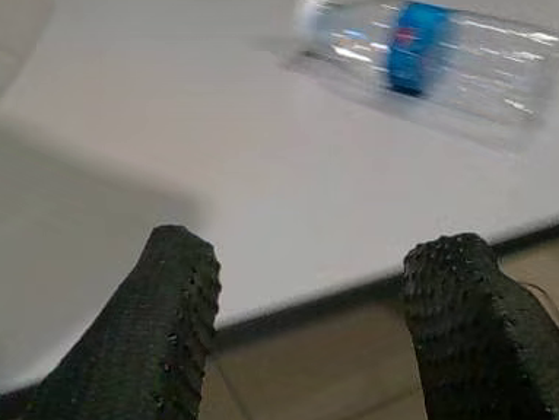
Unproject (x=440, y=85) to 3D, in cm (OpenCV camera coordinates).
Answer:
(9.0, -7.0, 33.3)

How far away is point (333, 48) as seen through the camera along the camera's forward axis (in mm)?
359

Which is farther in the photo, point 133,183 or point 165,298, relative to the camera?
point 133,183

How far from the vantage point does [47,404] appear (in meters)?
0.063

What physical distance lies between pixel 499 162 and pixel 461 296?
22.5 cm

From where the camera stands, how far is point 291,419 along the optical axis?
952 mm

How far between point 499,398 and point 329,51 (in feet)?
1.032

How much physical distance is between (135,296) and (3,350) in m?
0.135

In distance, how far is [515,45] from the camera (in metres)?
0.312

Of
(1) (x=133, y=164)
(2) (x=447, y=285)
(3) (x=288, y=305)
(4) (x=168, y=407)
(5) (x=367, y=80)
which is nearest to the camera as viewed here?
(4) (x=168, y=407)

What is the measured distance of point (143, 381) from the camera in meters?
0.063

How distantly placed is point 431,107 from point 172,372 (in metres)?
0.289

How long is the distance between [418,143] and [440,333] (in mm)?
222

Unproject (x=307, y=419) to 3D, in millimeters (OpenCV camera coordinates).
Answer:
(44, 336, 953)

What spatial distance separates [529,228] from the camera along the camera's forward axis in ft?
0.833

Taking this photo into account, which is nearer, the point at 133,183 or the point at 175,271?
the point at 175,271

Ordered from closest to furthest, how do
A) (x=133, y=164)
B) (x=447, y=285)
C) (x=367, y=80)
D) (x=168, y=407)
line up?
(x=168, y=407) < (x=447, y=285) < (x=133, y=164) < (x=367, y=80)

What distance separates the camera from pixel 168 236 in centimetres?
9.6

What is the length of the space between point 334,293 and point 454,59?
17.6 cm

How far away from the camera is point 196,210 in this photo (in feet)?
0.809

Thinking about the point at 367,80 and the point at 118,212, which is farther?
the point at 367,80

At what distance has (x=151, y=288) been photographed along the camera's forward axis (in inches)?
3.09

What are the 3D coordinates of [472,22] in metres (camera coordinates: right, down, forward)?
(0.103, -0.100, 0.317)
